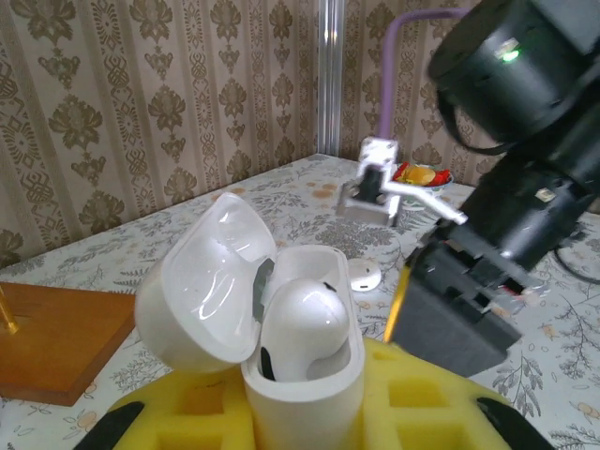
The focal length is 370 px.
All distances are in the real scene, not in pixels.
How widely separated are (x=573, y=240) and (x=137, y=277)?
43.2cm

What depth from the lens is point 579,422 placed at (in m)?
0.274

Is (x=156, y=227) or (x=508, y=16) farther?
(x=156, y=227)

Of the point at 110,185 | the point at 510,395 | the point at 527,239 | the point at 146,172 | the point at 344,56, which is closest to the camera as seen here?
the point at 527,239

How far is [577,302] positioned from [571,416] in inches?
6.55

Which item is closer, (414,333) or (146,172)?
(414,333)

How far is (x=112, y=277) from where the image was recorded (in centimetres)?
44.3

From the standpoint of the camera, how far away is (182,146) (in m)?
0.638

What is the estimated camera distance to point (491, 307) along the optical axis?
19.2 centimetres

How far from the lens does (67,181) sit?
50.9 centimetres

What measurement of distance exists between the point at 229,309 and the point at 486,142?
30.49 inches

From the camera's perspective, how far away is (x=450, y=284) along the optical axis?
0.195 meters

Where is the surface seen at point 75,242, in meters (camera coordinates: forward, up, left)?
(0.523, -0.024, 0.329)

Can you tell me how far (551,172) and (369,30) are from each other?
70.7 cm

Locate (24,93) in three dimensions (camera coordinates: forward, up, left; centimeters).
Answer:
(44.5, 16.3, 34.3)

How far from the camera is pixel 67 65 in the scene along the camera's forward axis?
0.471 m

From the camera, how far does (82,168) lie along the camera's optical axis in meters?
0.520
